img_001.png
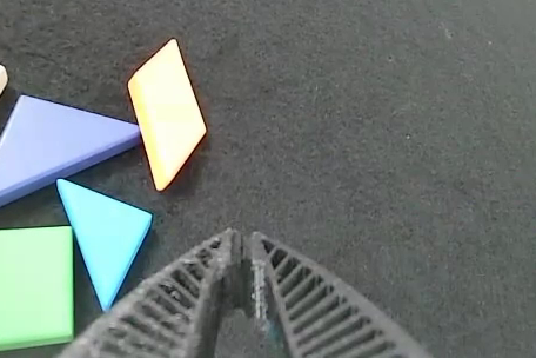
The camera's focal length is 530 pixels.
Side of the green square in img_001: left.
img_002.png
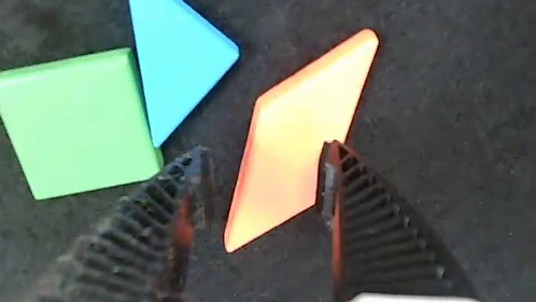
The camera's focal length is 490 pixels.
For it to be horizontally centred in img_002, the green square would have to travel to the right.
